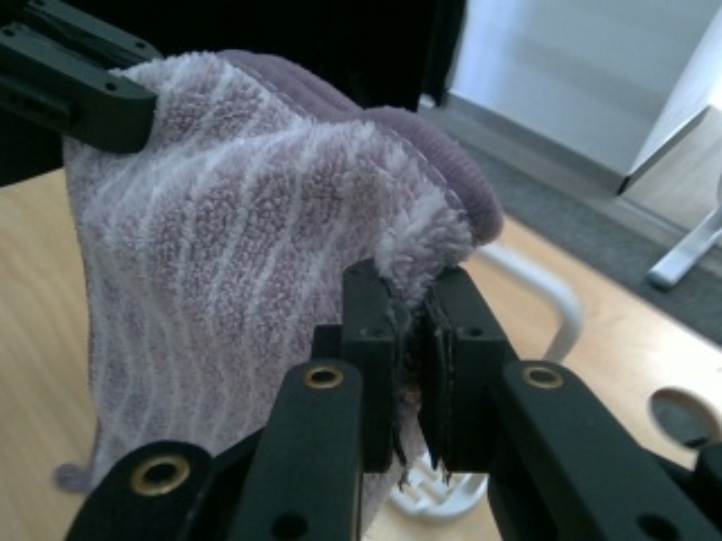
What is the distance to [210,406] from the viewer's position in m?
0.142

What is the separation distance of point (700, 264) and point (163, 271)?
167.0 cm

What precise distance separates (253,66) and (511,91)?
176.0cm

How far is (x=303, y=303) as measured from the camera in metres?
0.103

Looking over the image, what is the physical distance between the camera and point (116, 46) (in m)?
0.142

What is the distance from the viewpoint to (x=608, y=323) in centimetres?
40.8

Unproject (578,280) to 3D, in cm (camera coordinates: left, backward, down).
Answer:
(-19.5, -43.9, 0.9)

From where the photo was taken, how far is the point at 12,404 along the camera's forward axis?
1.048 feet

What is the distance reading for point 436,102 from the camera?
6.242 ft

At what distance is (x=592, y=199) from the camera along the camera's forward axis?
1.592 m

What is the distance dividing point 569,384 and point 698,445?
0.363m

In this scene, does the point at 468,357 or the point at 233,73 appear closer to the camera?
the point at 468,357

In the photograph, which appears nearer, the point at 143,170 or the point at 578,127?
the point at 143,170

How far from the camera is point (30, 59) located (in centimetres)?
12.5

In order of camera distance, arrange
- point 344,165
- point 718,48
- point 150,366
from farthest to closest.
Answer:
point 718,48, point 150,366, point 344,165

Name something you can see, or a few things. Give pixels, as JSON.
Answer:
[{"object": "white wire rack", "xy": [562, 294]}]

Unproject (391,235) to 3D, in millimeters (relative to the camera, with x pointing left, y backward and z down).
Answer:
(-6, -93, -7)

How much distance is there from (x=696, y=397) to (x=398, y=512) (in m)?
0.244
